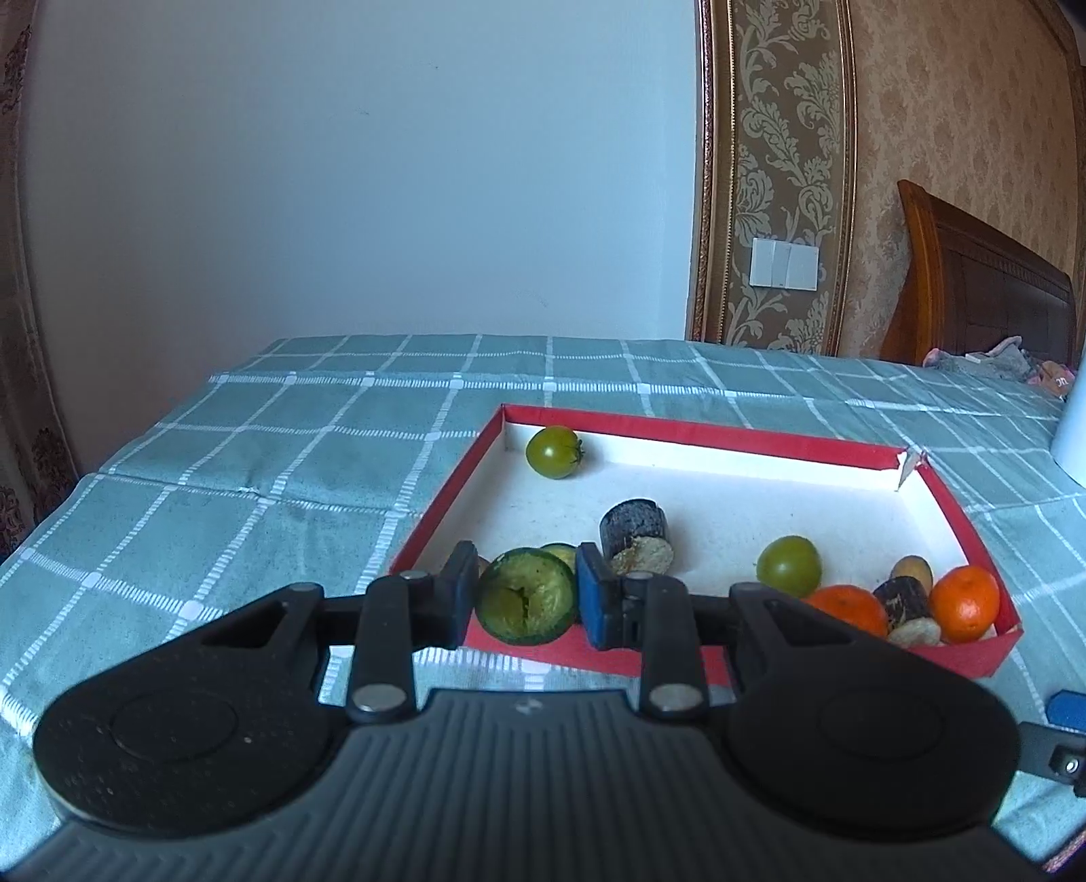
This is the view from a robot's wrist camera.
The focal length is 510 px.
[INFO] camera-to-green tomato at (x=556, y=454) distance: 0.320 m
[INFO] grip width for the green tomato at (x=556, y=454): 0.035 m
